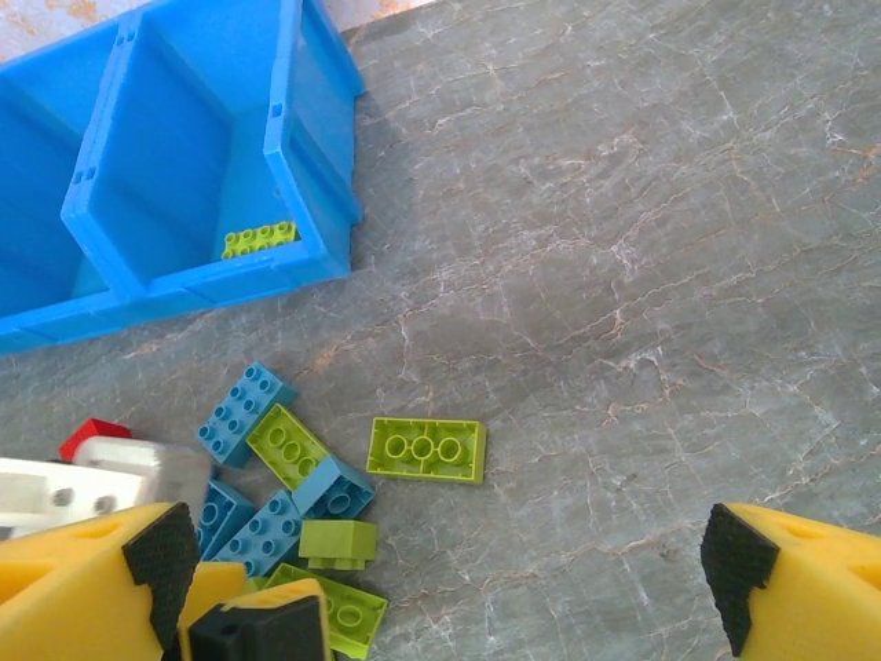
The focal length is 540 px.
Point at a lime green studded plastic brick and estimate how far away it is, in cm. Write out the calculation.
Pixel: (445, 450)
Opposite edges: (371, 445), (485, 453)
Size in the image = sqrt((485 - 371)^2 + (453 - 445)^2) = 114 px
Real size ≈ 6.7 cm
Depth = focal length * real size / size in the image = 540 * 6.7 / 114 = 31.7 cm
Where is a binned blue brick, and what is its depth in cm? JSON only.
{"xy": [335, 492], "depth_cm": 30.1}
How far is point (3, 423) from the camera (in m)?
0.448
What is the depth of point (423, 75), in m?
0.457
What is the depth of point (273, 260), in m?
0.346
